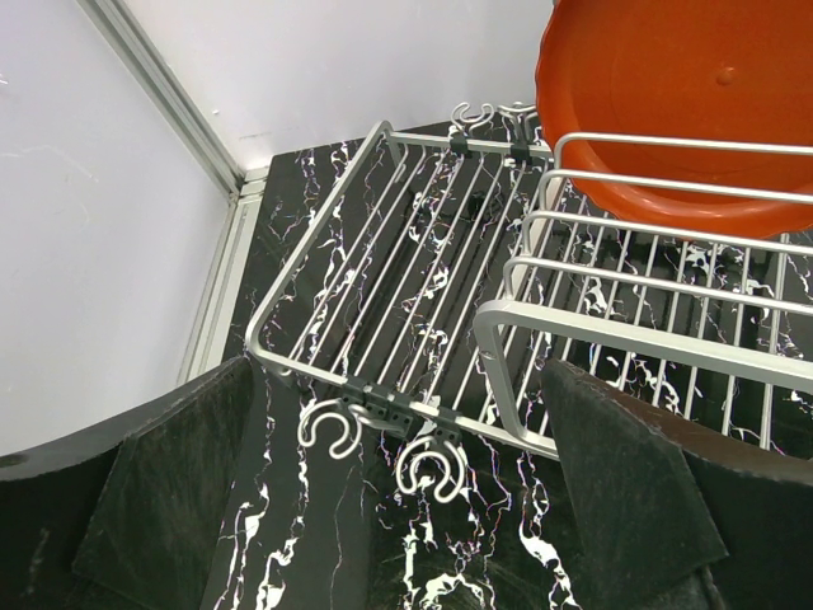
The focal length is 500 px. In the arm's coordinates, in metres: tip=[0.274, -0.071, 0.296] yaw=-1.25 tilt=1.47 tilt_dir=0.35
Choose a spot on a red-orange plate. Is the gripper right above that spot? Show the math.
Red-orange plate: at (681, 69)
Where the gripper would land: (494, 540)
Error right in the image ≈ 0.132 m
Error up in the image ≈ 0.167 m
Image right, in the arm's axes = (cos(yaw), sin(yaw)) = (cos(-1.25), sin(-1.25)) = (0.315, -0.949)
Image up, in the arm's axes = (-sin(yaw), cos(yaw)) = (0.949, 0.315)
Move = error right · image right + error up · image up = 0.132 · (0.315, -0.949) + 0.167 · (0.949, 0.315) = (0.200, -0.073) m
Target = tip + move = (0.274, -0.071) + (0.200, -0.073) = (0.474, -0.144) m
Distance to move = √(0.200² + (-0.073)²) = 0.213 m
Lined up (within 0.02 m)? 0.213 ≥ 0.02, so no
